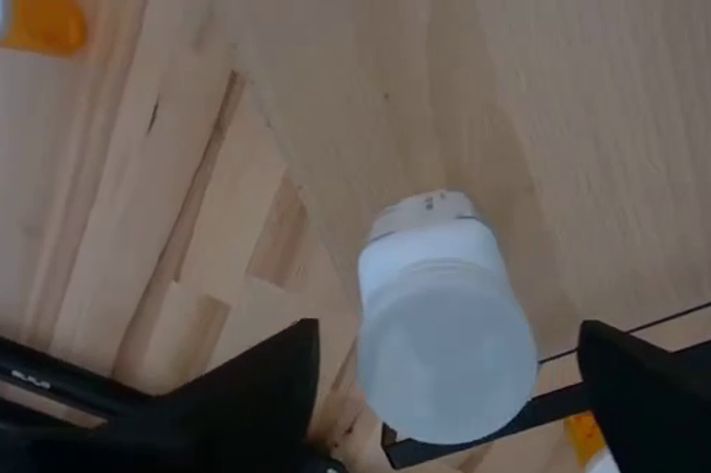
Drawing a vertical divider line midway between the orange bottle at (38, 26) and the white bottle at (446, 340), which side of it is the white bottle at (446, 340) on, left or right? Right
To slide the orange bottle at (38, 26) away from the white bottle at (446, 340), which way should I push it, right or left, from the camera's view? Left
If the white bottle at (446, 340) were moved to exactly where the orange bottle at (38, 26) is, would it look bigger in the photo? No
